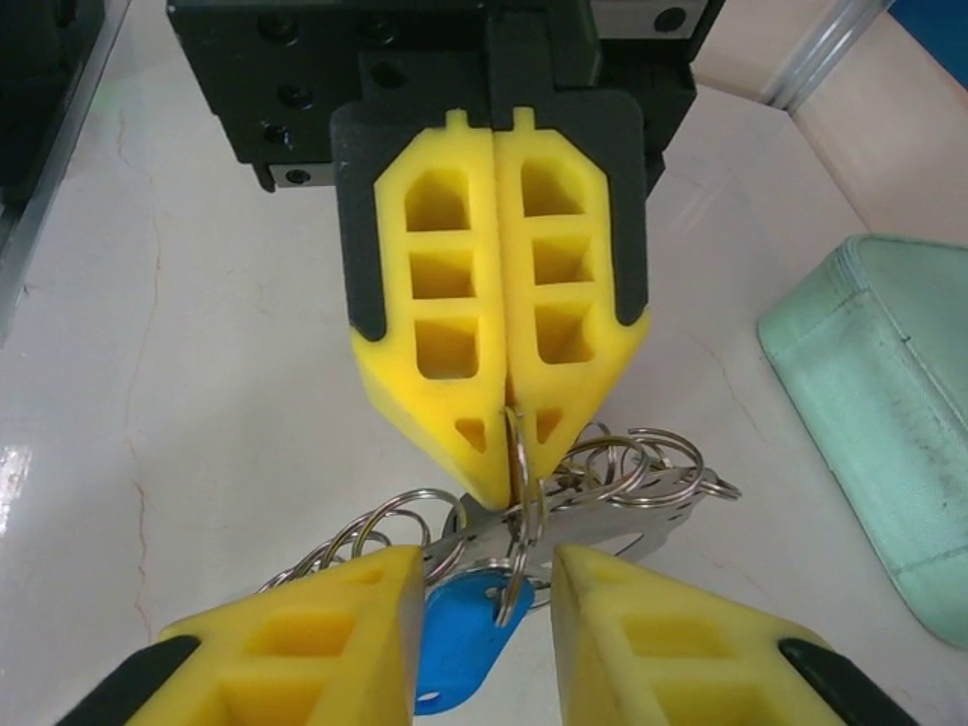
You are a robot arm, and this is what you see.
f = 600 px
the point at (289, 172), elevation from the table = 16.9 cm
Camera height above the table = 26.0 cm
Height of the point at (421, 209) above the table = 19.4 cm
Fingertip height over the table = 17.1 cm
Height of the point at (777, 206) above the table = 0.0 cm
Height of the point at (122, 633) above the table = 0.0 cm
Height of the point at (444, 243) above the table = 19.6 cm
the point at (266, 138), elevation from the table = 17.9 cm
